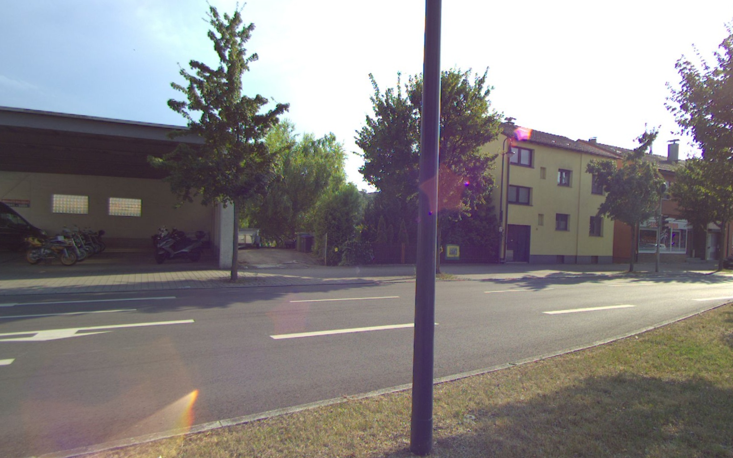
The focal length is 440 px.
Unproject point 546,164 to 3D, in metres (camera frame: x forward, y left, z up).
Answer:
(26.79, -11.14, 3.83)

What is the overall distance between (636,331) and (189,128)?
13114 millimetres

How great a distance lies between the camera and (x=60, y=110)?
15.1 m

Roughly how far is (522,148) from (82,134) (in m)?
22.7

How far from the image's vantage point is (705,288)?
14.0m

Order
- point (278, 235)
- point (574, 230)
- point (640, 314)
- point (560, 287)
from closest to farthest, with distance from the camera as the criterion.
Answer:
point (640, 314) < point (560, 287) < point (574, 230) < point (278, 235)

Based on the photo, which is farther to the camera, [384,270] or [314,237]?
[314,237]

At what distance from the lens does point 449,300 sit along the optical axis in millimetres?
10461

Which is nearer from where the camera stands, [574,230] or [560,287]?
[560,287]

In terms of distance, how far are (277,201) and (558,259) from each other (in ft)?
58.9

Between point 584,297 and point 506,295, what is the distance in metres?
2.09

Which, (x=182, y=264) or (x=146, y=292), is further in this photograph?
(x=182, y=264)

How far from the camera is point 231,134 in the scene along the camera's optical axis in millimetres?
14266

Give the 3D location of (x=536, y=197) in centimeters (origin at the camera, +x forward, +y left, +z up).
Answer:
(2648, -1040, 182)

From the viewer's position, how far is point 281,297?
1067 cm

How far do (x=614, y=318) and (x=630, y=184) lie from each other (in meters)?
16.6

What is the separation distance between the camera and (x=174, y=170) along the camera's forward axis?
14.4 m

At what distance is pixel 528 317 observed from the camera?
822 centimetres

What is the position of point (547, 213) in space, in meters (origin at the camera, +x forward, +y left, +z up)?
(26.93, -11.27, 0.96)

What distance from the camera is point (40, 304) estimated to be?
9080 mm

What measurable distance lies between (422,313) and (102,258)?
1610 cm

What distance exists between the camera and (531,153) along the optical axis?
26.2 m

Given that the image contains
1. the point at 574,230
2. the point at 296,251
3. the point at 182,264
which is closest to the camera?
the point at 182,264
